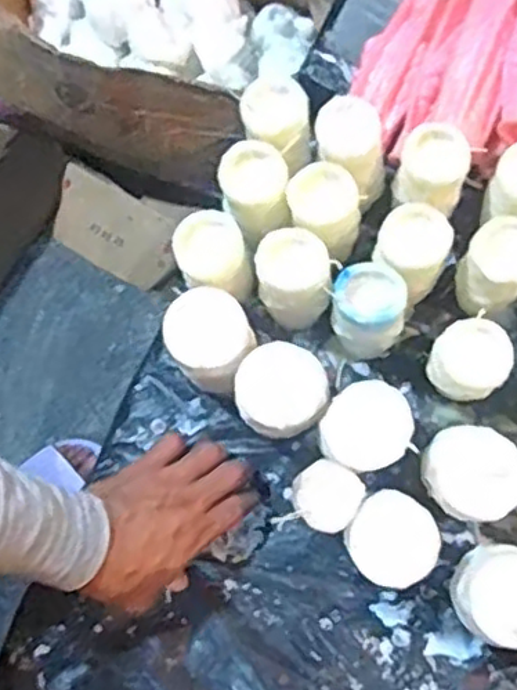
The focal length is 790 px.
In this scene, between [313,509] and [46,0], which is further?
[46,0]

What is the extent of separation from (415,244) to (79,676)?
41.0 centimetres

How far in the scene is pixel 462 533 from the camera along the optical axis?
618 millimetres

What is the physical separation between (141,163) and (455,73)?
1.264ft

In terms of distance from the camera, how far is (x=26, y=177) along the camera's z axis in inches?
48.35

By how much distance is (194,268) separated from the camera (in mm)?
591

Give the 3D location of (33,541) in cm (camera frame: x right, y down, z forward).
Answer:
(-13.4, 11.9, 49.9)

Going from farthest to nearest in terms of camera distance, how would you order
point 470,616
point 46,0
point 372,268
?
point 46,0, point 372,268, point 470,616

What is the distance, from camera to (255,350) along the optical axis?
55.4 centimetres

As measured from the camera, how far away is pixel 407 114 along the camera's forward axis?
665mm

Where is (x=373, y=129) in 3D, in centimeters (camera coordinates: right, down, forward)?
(8.7, -16.1, 58.5)

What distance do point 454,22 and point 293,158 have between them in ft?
0.61

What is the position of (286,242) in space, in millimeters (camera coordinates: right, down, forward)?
(22, -75, 581)

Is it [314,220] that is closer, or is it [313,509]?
[313,509]

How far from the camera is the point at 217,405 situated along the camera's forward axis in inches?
25.71

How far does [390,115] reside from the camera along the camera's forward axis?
67.5 centimetres

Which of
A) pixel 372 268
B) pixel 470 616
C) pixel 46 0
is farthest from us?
pixel 46 0

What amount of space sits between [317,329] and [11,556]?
0.960ft

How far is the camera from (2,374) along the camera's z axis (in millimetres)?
1386

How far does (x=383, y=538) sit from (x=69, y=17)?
723 millimetres

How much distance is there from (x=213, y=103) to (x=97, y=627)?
49.1cm

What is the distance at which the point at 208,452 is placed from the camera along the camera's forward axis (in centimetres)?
60.5

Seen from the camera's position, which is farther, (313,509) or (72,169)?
(72,169)
